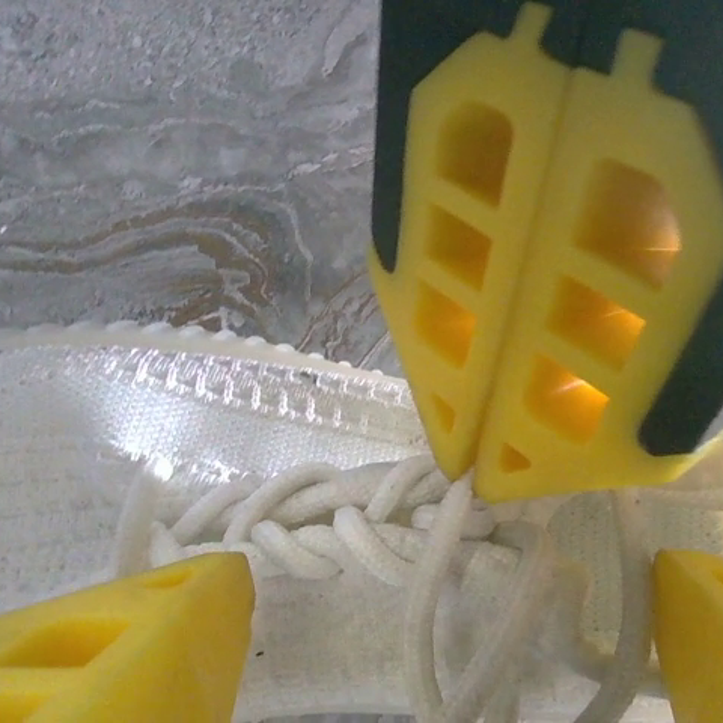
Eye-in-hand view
[request] Sweeping across the picture rightward, which of the shoe at (122, 448) or the crossed lacing at (410, 556) gets touched first?
[reply] the shoe
[request] A pointer held at the crossed lacing at (410, 556) should indicate the shoe at (122, 448). Which way in the image does it aim horizontally, left or right?
[reply] left
